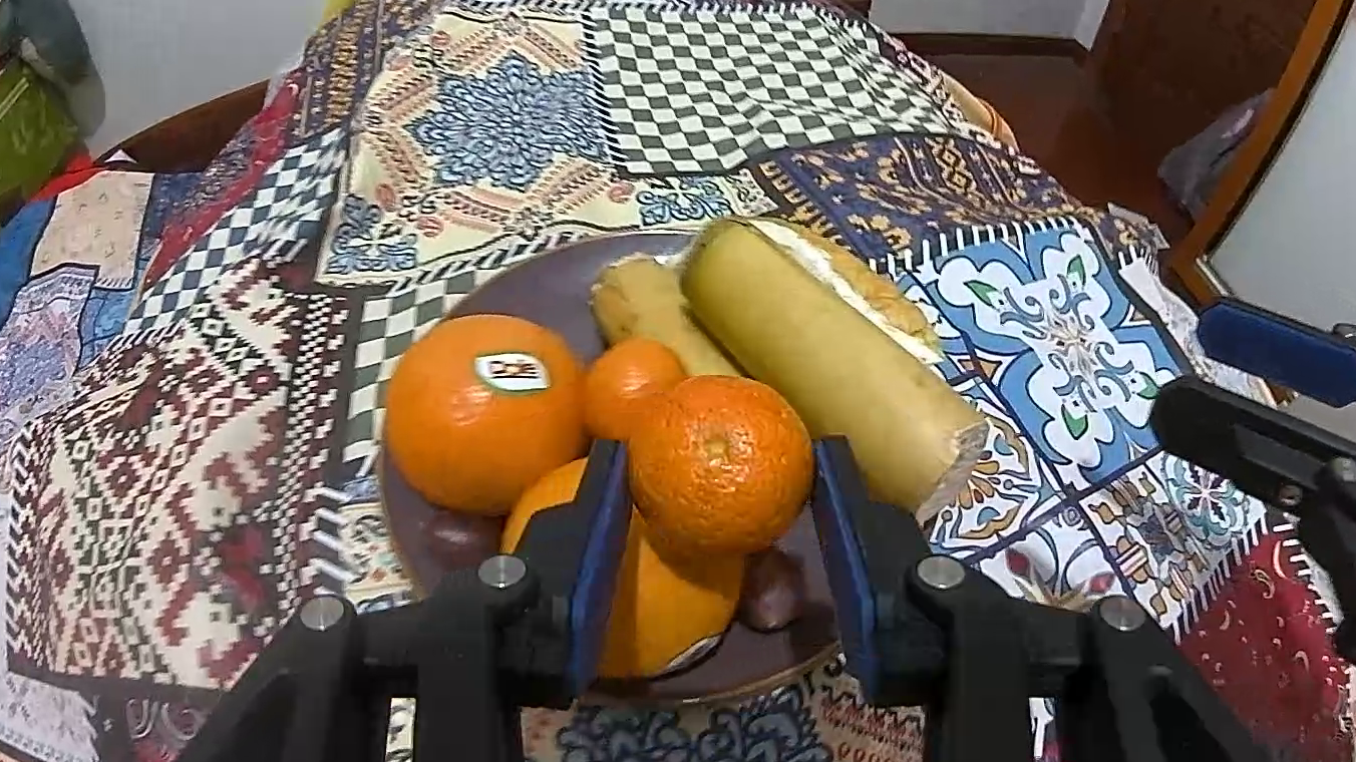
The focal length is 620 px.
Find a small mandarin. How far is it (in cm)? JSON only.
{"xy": [632, 385], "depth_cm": 16.9}
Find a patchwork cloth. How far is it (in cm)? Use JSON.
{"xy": [743, 94], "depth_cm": 42.3}
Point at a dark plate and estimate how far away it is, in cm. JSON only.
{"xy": [528, 300], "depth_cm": 23.9}
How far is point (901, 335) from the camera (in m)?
0.19
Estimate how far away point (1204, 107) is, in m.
1.43
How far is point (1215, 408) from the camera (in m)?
0.10
